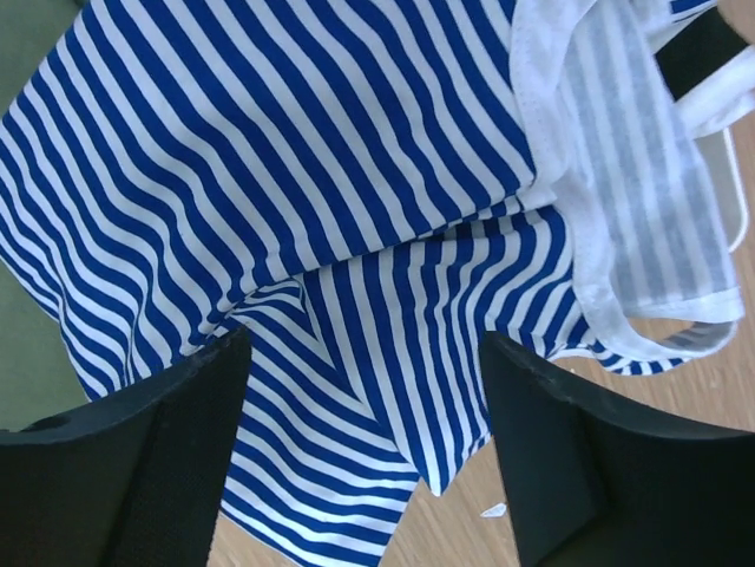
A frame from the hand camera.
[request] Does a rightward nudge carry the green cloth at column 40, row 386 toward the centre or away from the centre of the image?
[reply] toward the centre
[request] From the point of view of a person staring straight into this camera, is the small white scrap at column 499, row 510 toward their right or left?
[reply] left
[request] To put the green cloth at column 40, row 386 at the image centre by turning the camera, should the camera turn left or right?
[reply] left
